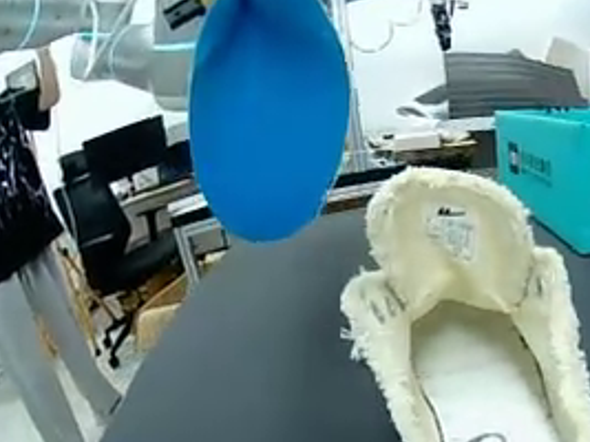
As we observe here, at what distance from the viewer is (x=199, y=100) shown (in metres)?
0.23

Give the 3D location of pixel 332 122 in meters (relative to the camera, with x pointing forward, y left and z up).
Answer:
(0.222, -0.015, 0.047)

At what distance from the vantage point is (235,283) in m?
0.59

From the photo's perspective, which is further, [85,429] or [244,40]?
[85,429]

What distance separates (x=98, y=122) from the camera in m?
3.52

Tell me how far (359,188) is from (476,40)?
2.40 meters

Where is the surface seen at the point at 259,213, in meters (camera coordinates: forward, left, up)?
(0.248, 0.019, 0.005)

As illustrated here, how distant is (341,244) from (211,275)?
18.9cm

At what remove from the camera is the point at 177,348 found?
0.45m

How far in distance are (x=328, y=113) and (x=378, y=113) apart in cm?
317.9

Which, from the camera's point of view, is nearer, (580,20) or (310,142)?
(310,142)

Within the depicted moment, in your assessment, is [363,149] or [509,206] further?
[363,149]

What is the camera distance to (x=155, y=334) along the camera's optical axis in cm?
199.8

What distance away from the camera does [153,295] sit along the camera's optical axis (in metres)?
2.55

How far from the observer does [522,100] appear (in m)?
2.91

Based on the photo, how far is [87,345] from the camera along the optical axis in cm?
176.3

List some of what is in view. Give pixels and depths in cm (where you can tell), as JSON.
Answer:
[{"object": "sneaker", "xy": [491, 387]}, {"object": "blue insole", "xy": [246, 43], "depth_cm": 21.2}]

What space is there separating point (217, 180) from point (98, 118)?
12.277ft
